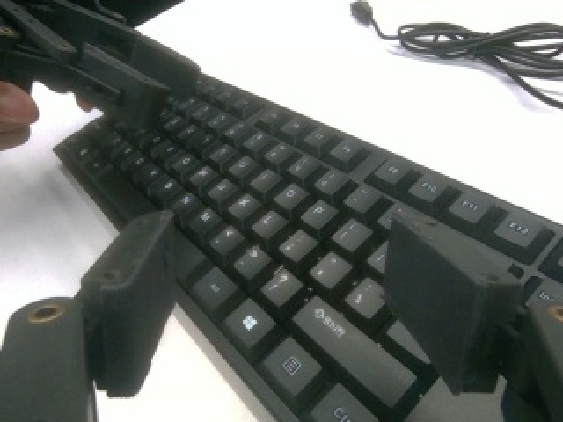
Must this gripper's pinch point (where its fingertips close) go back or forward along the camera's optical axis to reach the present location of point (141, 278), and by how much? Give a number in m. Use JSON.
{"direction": "back", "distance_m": 0.042}

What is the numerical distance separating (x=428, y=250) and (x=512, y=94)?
21.3 centimetres

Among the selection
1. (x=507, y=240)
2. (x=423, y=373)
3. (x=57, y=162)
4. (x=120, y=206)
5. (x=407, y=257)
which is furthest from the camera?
(x=57, y=162)

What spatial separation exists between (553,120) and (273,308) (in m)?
0.190

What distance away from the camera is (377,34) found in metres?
0.330

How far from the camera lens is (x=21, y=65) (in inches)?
6.01

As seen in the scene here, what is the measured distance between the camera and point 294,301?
156mm

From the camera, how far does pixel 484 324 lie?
7.0 centimetres

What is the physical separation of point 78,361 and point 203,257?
125 mm

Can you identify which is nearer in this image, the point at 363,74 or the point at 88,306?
the point at 88,306

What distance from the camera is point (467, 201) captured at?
0.169 meters

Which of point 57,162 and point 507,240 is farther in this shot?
point 57,162

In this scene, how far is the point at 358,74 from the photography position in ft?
0.964

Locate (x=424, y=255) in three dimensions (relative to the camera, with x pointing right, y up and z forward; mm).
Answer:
(30, -9, 84)

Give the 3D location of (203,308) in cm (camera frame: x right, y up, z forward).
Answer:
(-3.4, -4.2, 16.2)

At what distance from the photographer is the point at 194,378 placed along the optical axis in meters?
0.160

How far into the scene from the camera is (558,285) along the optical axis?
0.141 m

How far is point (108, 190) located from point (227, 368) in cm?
13.4

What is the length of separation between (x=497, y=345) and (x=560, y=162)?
6.83 inches

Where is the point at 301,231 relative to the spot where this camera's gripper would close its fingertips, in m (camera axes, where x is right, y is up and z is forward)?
(0.011, -0.003, 0.062)

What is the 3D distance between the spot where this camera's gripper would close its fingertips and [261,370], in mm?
60

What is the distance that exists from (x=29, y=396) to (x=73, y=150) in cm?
25.8

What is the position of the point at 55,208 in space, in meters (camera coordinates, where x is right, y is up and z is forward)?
(-0.157, 0.002, 0.252)

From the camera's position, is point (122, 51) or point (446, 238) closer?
point (446, 238)

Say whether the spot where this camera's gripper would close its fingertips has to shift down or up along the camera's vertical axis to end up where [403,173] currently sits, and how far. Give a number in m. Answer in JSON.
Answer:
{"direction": "up", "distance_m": 0.024}

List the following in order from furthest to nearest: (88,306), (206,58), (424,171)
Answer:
(206,58)
(424,171)
(88,306)

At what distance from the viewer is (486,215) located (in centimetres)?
16.3
